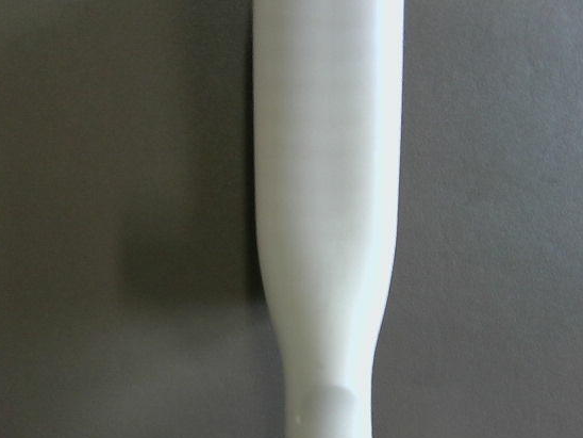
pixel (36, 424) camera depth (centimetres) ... 19.6
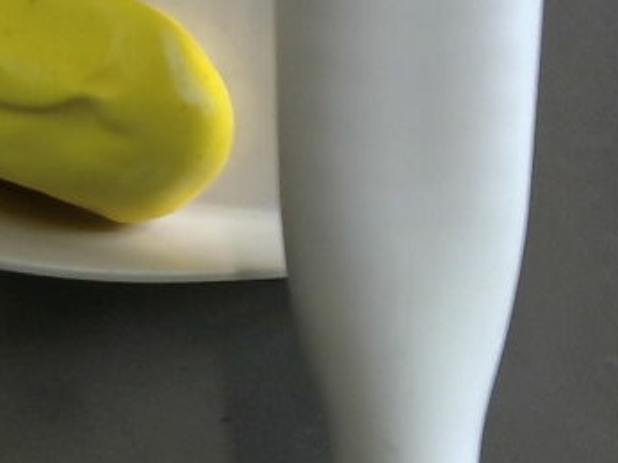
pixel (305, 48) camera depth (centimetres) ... 11.5
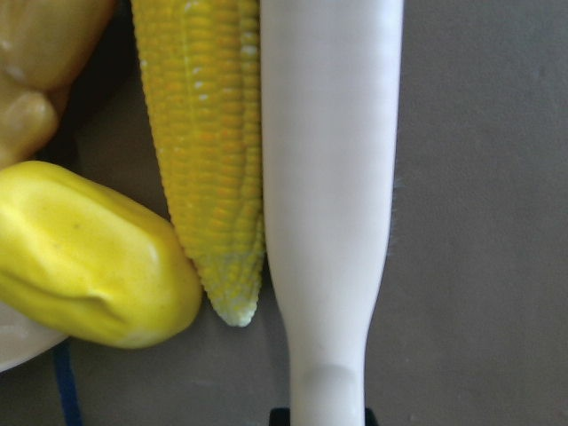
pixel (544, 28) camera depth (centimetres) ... 15.7
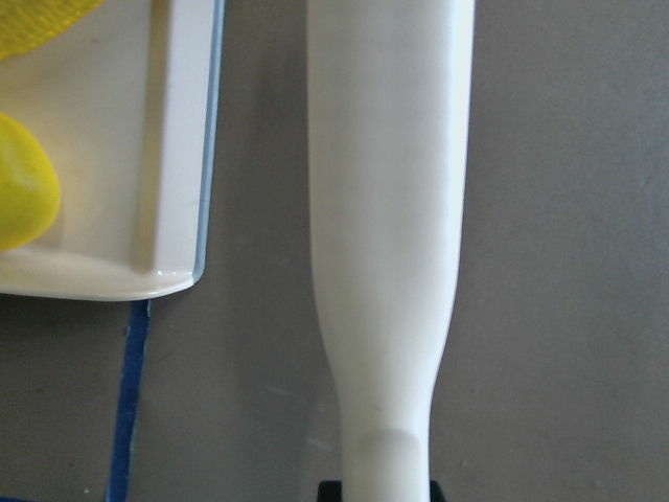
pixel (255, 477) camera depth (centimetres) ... 24.3
